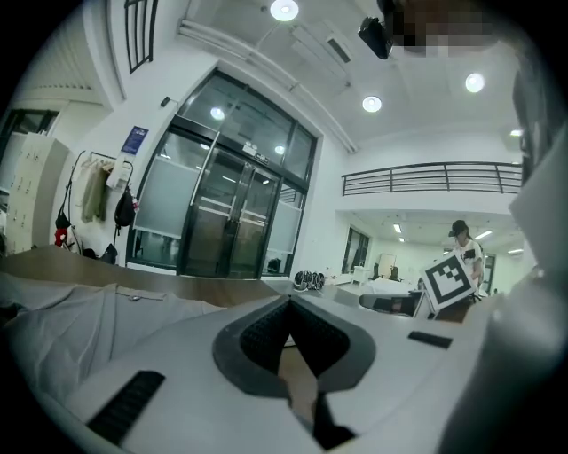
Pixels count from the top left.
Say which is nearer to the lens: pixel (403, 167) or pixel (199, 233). Pixel (199, 233), it seems.
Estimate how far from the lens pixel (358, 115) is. Maybe 10.1 ft.
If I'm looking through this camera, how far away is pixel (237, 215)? Approximately 8.4 ft.
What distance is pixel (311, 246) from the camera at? The depth is 11.4 ft.
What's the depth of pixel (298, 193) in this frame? It's roughly 11.8 ft from the lens.
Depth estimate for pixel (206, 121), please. Close to 6.5 ft.
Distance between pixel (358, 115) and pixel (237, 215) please Close to 14.8 ft.
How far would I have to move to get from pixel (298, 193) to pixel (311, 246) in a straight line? Roughly 4.9 ft in a straight line.
